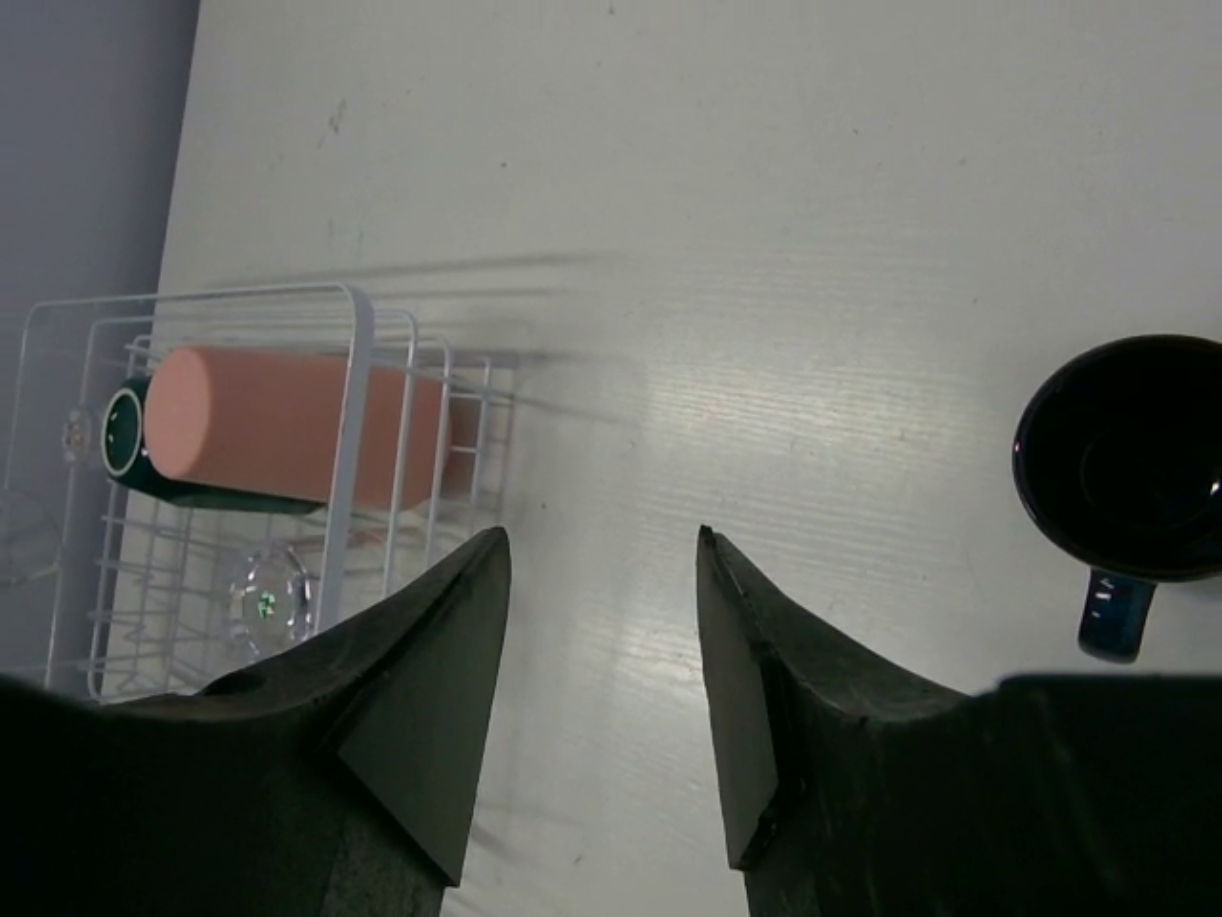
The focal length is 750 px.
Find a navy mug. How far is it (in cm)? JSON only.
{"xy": [1117, 440], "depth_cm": 24.3}
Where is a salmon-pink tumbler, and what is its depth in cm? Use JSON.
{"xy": [235, 419], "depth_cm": 32.5}
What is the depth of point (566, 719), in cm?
38.3
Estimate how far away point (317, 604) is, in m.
0.322
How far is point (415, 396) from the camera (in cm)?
39.8
